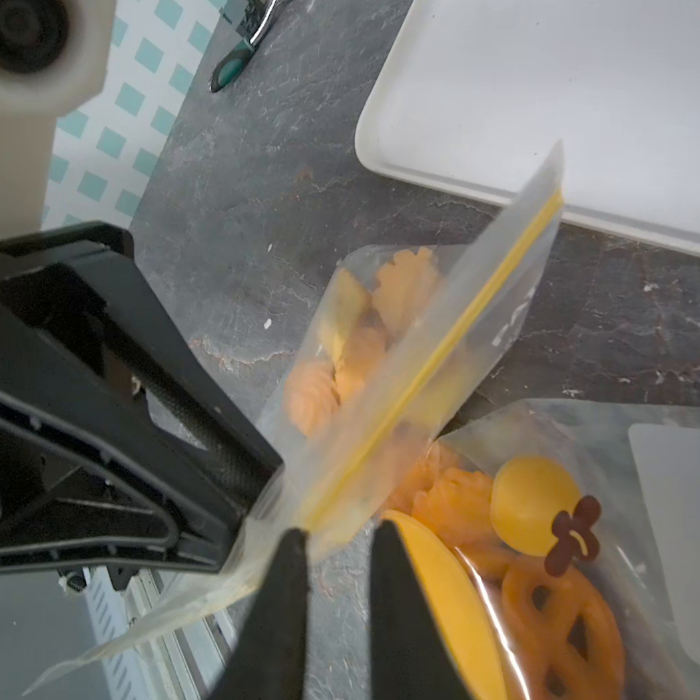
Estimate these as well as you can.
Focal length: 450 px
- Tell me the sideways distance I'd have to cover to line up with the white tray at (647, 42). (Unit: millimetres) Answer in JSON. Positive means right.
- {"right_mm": 138}
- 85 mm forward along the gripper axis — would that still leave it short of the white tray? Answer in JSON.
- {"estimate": true}
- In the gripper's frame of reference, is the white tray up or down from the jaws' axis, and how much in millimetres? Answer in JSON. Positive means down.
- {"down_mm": -98}
